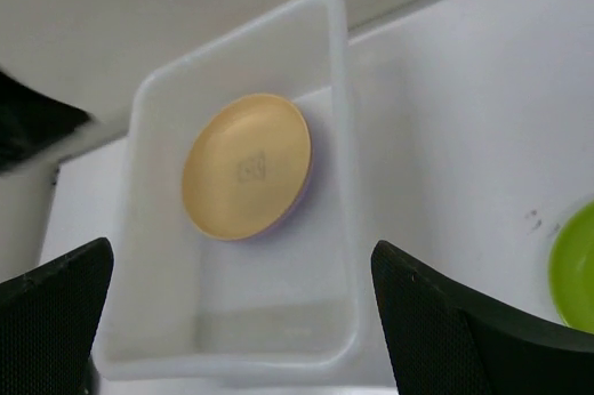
lens-to-white plastic bin at 269,306 distance - 515 mm
lens-to-lime green plate at 582,257 distance - 354 mm
side shift to align with the lime green plate at 582,257 - 264 mm to the right
